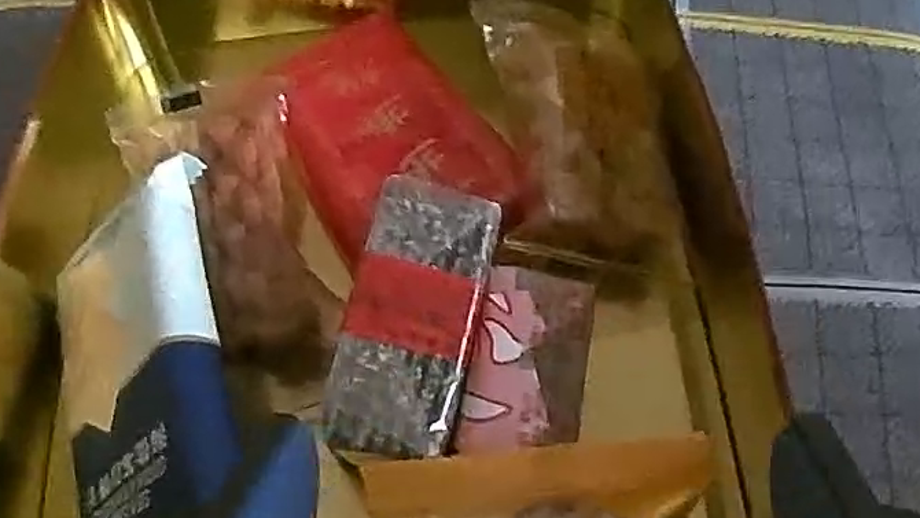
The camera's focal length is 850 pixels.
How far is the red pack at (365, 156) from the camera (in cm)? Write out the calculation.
Physical span: about 5.2 cm
Edges: (308, 189), (464, 100)
Apparent span = sqrt((464 - 308)^2 + (189 - 100)^2) = 180 px
Distance from the camera = focal length * physical span / apparent span = 850 * 5.2 / 180 = 24.6 cm
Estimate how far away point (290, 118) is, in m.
0.237
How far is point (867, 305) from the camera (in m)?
0.221
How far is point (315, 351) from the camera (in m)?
0.205
